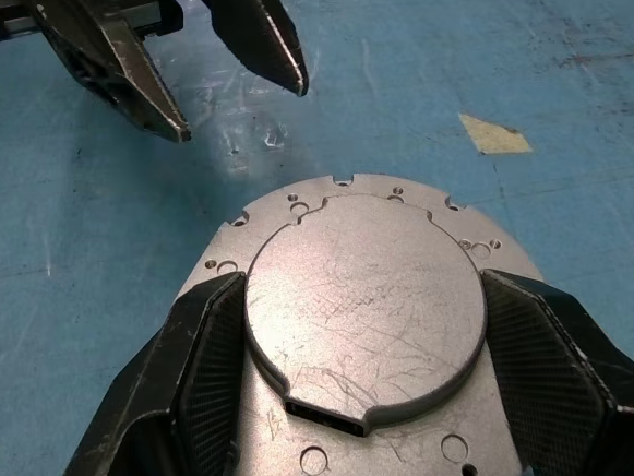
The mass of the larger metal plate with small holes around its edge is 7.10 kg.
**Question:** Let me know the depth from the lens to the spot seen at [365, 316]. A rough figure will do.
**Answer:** 0.09 m.

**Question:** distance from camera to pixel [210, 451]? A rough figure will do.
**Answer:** 0.07 m.

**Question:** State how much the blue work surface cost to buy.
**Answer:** Can't tell from the photo.

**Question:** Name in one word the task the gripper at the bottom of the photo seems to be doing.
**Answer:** Grasping

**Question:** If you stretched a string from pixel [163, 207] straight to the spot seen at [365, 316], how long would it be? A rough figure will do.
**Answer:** 0.11 m.

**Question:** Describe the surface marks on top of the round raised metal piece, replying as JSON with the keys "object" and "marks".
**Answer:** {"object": "round raised metal piece", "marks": "fine scratches"}

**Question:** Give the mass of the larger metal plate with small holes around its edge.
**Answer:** 7.10 kg

